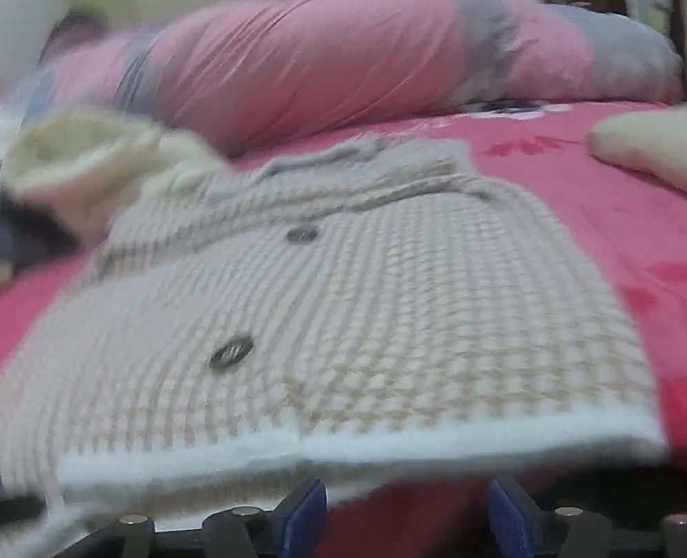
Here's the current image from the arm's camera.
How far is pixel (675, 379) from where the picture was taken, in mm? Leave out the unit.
198
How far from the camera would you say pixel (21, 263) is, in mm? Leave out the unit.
708
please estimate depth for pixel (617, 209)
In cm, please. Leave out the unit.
41.1
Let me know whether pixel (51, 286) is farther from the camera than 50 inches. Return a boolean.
False
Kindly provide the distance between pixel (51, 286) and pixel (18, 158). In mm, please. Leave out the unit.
263
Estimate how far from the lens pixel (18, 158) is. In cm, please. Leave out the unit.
68.0
